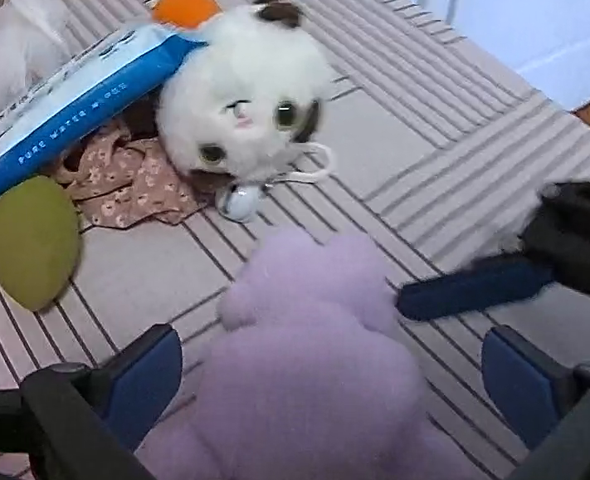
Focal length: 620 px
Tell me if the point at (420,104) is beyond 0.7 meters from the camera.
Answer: no
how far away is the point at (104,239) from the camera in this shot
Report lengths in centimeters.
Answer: 26.0 centimeters
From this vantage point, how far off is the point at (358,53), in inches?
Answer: 13.6 inches
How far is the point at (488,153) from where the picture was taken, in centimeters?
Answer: 30.3 centimeters
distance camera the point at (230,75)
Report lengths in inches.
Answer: 8.8 inches
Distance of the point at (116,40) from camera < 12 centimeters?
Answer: no
